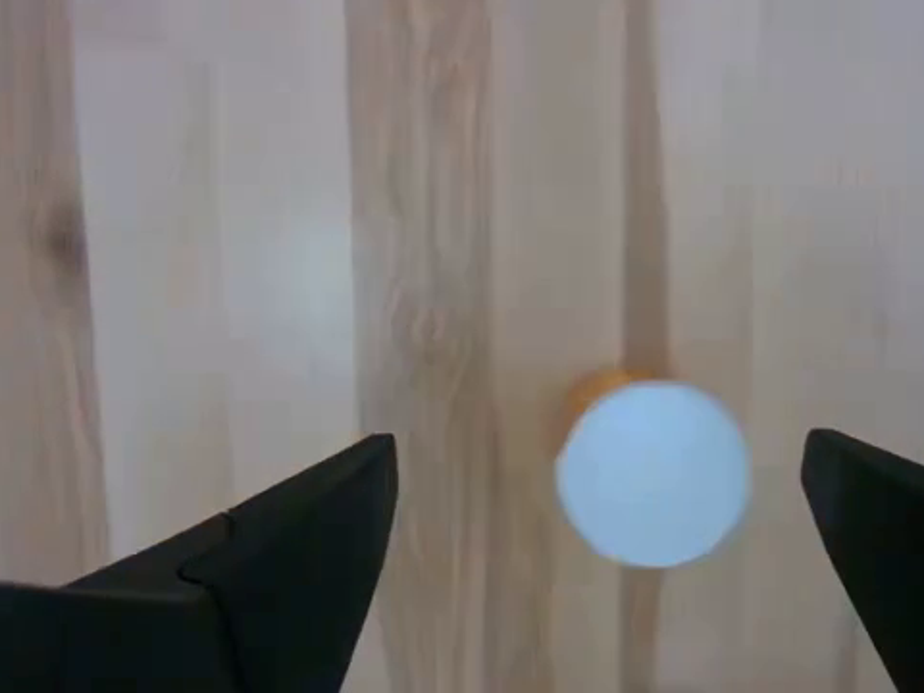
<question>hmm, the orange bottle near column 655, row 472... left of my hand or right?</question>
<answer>The orange bottle near column 655, row 472? right.</answer>
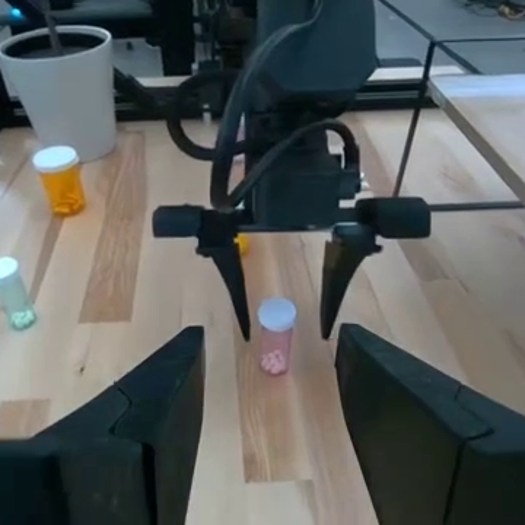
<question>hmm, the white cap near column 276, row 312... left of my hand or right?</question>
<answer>The white cap near column 276, row 312? right.</answer>
